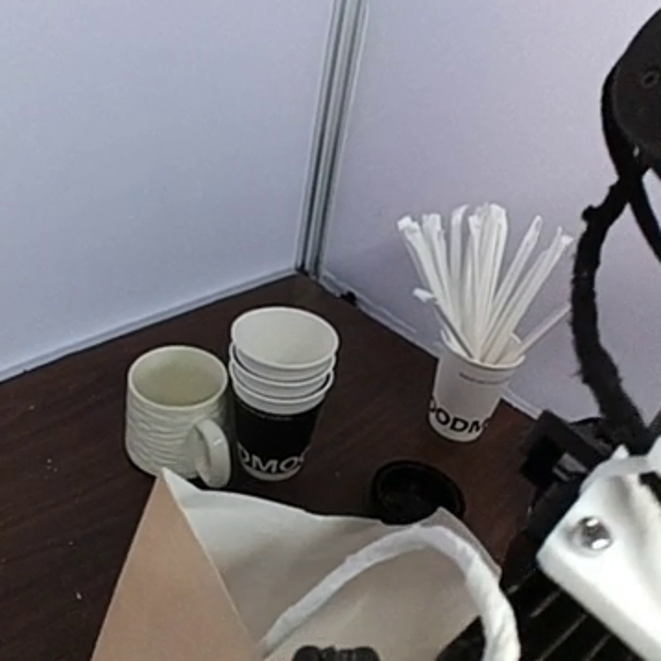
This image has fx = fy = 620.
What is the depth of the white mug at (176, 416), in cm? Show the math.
True size ≈ 9.0 cm
Opposite edges: (126, 416), (226, 416)
Size in the image = 226 − 126 = 100 px
Distance = focal length × true size / size in the image = 620 × 9.0 / 100 = 55.8 cm
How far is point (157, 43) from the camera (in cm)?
59.9
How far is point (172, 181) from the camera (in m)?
0.711
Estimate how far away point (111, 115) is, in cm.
60.7
